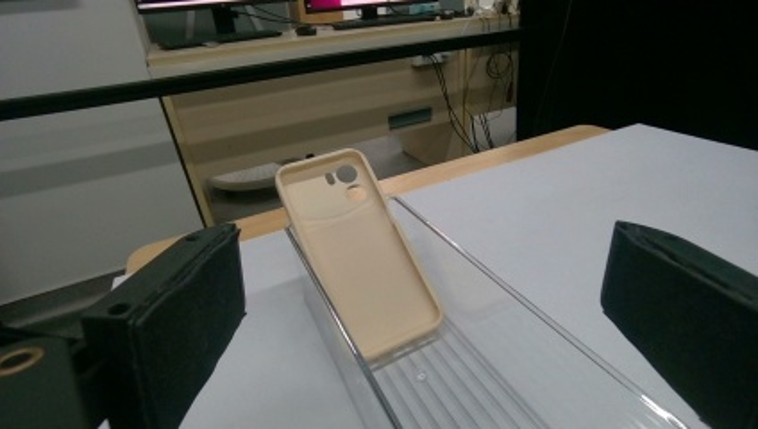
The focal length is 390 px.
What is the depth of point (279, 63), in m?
1.062
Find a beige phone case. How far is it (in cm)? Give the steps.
Position in the image: (351, 240)
Opposite edges: (312, 160), (404, 344)
Size in pixels = √((404 − 312)² + (344 − 160)²) = 206 px
Physical size ≈ 16.9 cm
Distance = focal length × physical size ÷ size in pixels = 390 × 16.9 ÷ 206 = 32.0 cm
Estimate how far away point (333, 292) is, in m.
0.292
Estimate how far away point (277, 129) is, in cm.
146.8
